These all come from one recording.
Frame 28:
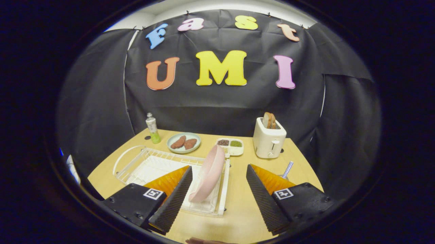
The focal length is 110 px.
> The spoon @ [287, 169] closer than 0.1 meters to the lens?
no
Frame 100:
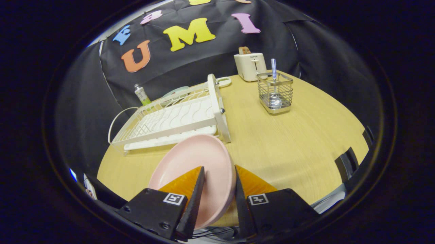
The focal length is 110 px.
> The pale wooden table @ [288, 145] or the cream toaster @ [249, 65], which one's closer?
the pale wooden table
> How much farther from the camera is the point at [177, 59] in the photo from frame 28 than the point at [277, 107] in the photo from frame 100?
0.360 meters
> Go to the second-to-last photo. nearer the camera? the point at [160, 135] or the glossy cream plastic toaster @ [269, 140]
the glossy cream plastic toaster @ [269, 140]
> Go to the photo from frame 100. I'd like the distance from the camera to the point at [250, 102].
0.356 meters
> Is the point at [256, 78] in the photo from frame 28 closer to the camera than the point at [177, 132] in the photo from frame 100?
no
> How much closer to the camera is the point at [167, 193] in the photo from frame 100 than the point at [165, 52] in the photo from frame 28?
0.524 meters
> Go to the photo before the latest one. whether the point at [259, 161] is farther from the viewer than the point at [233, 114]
no
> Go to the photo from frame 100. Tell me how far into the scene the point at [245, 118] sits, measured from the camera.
0.288 meters
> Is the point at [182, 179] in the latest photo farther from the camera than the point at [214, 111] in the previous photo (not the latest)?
no
